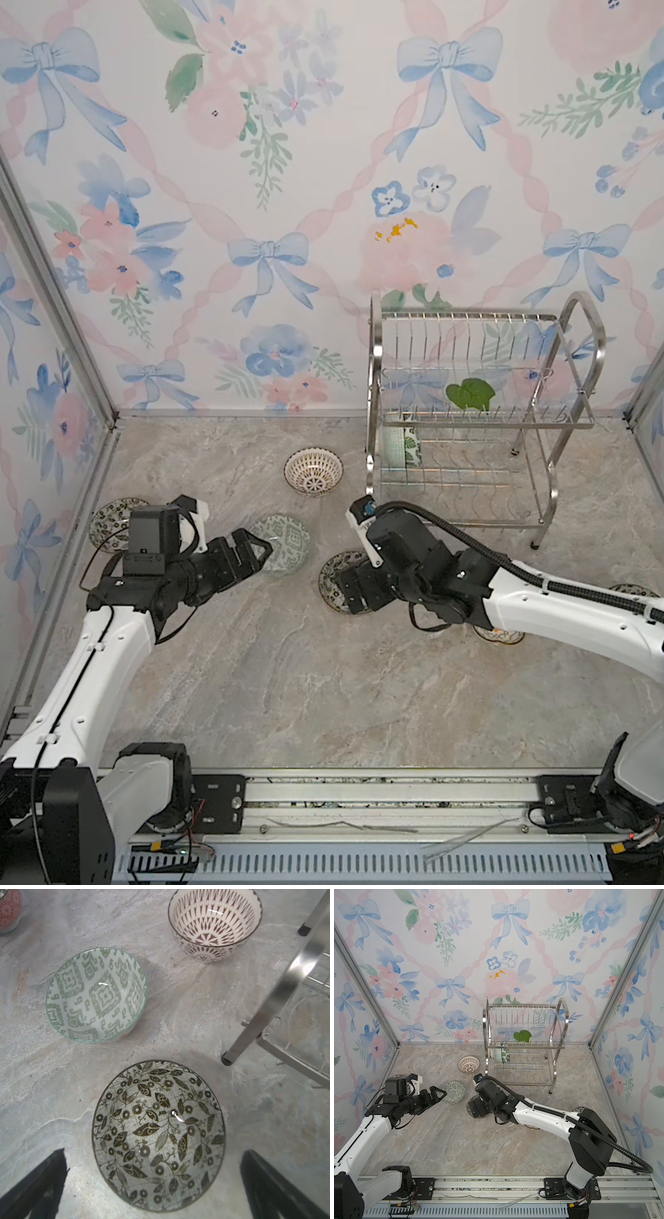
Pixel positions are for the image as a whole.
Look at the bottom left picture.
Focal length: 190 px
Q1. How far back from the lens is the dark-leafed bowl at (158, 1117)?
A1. It's roughly 217 mm from the lens.

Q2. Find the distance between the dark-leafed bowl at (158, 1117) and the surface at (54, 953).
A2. approx 298 mm

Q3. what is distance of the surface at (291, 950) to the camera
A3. Close to 283 mm.

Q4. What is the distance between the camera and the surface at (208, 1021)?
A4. Close to 255 mm.

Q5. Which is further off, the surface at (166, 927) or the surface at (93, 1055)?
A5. The surface at (166, 927), by depth.

